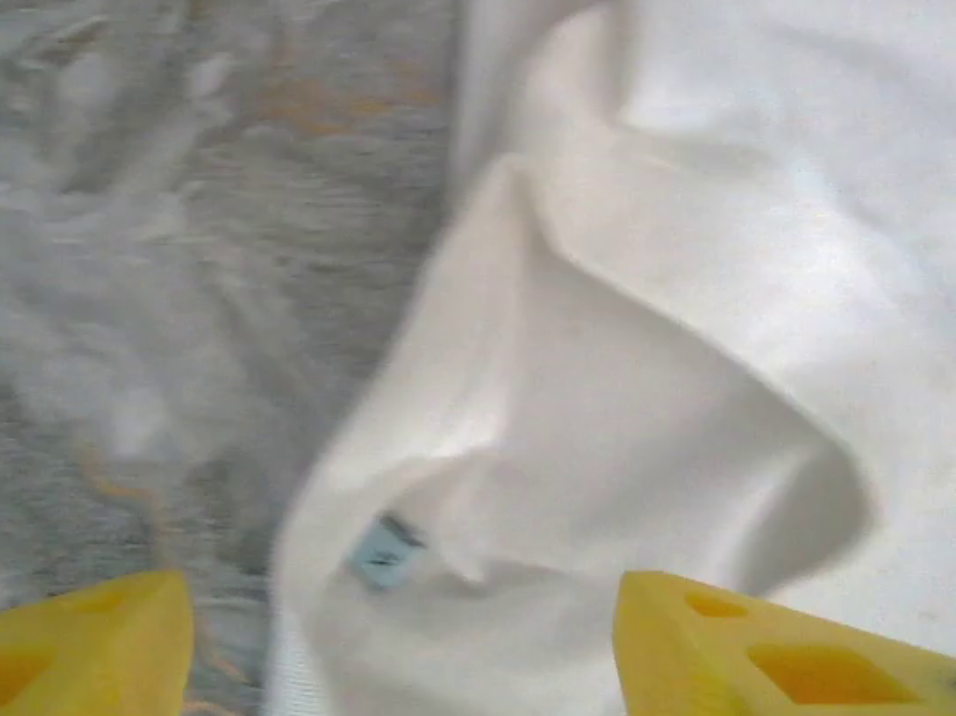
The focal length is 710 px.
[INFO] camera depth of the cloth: 0.14 m
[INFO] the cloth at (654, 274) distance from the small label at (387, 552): 0.08 m
